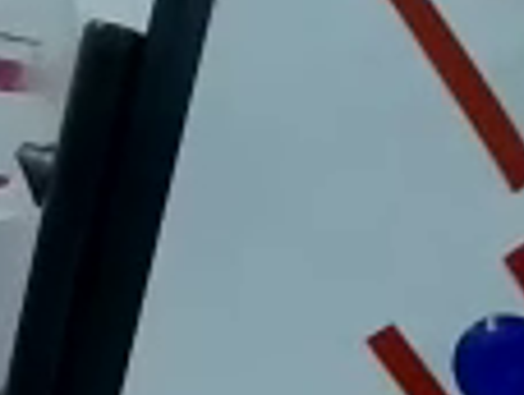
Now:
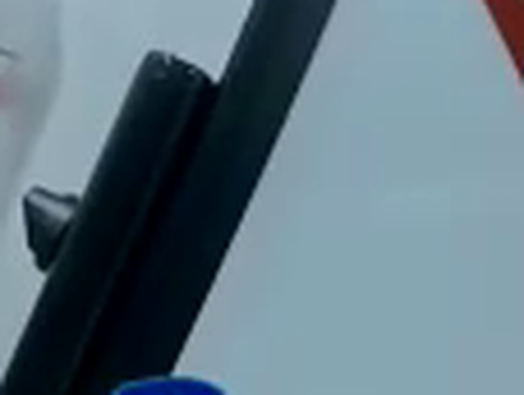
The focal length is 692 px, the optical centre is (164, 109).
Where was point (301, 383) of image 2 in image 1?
[247, 259]
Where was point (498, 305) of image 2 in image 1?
[389, 172]
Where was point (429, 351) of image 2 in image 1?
[341, 217]
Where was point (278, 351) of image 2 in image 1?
[226, 237]
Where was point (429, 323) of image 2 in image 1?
[337, 195]
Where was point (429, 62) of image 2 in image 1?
out of view
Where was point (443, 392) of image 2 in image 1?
[358, 249]
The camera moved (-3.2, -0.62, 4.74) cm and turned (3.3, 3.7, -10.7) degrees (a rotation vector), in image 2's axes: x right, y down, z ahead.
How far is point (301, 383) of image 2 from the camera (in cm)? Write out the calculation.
In image 1: (247, 259)
Lens distortion: too large to triangulate
Estimated depth ~ 16.5 cm
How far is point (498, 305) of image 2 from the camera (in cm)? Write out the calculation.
In image 1: (389, 172)
Lens distortion: too large to triangulate
Estimated depth ~ 15.4 cm
